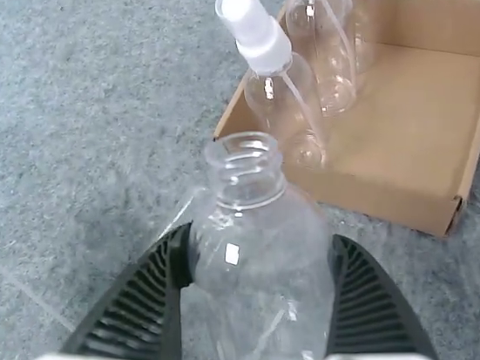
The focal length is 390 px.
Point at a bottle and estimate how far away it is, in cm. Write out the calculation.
Location: (260, 265)
Opposite edges: (188, 257), (328, 257)
Apparent span = 328 − 188 = 140 px
Real span ≈ 4.3 cm
Depth = focal length × real span / apparent span = 390 × 4.3 / 140 = 12.0 cm
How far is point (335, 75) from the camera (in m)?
0.308
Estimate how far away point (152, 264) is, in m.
0.110
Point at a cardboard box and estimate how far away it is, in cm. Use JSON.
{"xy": [405, 147], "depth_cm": 28.2}
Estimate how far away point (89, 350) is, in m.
0.080
